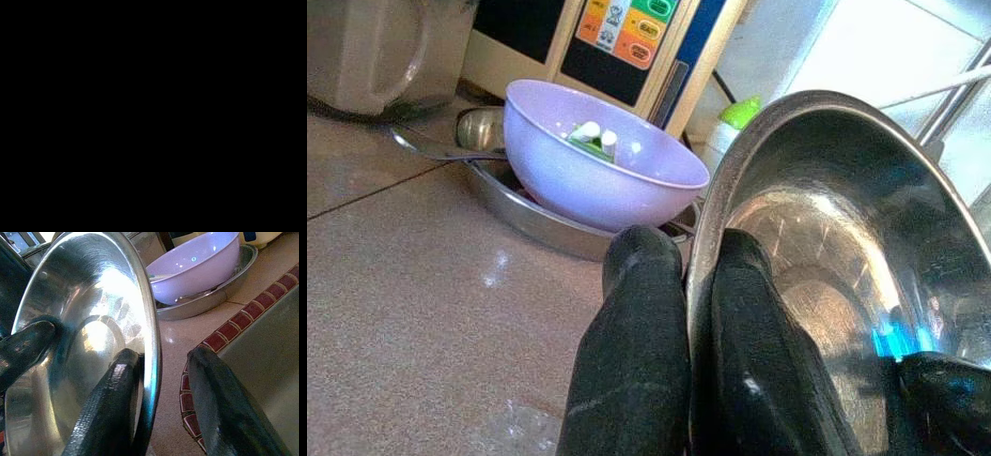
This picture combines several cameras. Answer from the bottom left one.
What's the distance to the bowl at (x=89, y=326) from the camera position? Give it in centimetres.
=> From where the picture was taken, the bowl at (x=89, y=326) is about 14.9 cm away.
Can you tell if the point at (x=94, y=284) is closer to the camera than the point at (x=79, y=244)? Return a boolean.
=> false
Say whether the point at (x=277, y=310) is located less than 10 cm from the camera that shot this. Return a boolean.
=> false
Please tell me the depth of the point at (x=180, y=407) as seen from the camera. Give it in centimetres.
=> Measured from the camera, the point at (x=180, y=407) is 15.2 cm away.
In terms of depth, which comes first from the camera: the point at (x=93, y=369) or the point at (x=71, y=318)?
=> Of the point at (x=93, y=369) and the point at (x=71, y=318), the one in front from the camera's view is the point at (x=93, y=369).
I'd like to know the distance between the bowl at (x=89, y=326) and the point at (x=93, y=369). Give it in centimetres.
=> The distance from the bowl at (x=89, y=326) to the point at (x=93, y=369) is 3.6 cm.
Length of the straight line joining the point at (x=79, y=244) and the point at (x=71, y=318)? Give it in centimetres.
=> The point at (x=79, y=244) and the point at (x=71, y=318) are 6.1 cm apart.
